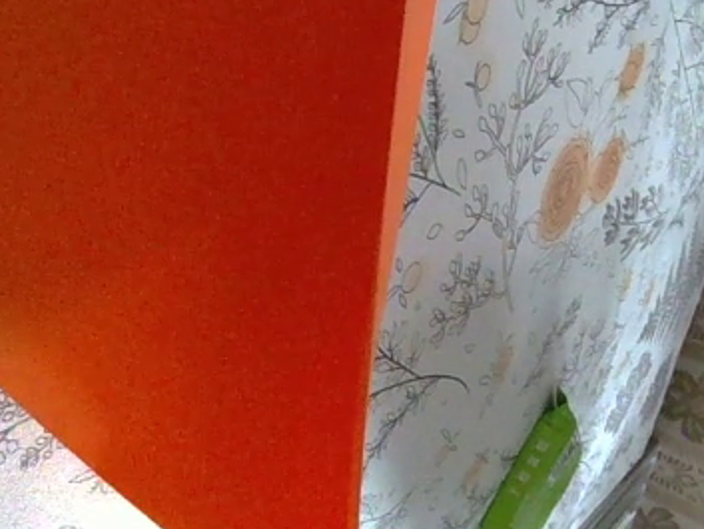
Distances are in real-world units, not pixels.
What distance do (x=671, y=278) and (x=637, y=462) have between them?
0.21m

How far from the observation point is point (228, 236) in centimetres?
8.3

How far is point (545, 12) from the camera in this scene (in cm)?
22.0

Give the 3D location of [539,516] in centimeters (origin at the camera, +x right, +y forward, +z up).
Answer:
(8.6, 35.3, -11.6)

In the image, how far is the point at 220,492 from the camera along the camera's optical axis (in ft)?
0.30

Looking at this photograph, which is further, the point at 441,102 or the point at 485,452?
the point at 485,452

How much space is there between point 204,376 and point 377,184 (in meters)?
0.03

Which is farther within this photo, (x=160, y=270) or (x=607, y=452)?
(x=607, y=452)

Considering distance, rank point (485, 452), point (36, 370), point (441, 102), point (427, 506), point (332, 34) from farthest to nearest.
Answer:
1. point (485, 452)
2. point (427, 506)
3. point (441, 102)
4. point (36, 370)
5. point (332, 34)

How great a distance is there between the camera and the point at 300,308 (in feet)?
0.27

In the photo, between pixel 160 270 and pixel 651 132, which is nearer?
pixel 160 270

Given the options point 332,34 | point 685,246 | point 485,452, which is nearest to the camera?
point 332,34

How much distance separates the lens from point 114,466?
9.9 cm

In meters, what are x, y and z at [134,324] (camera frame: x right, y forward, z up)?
(-0.026, 0.091, -0.007)

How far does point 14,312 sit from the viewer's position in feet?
0.32

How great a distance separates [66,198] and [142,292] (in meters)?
0.01

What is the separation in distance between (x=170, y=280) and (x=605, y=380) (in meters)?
0.38

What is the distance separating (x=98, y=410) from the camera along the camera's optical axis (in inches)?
3.81

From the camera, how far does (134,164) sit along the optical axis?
86 mm

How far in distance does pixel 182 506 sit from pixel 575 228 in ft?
0.78

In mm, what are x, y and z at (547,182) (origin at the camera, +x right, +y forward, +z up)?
(66, 263, 27)

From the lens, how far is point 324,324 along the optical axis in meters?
0.08
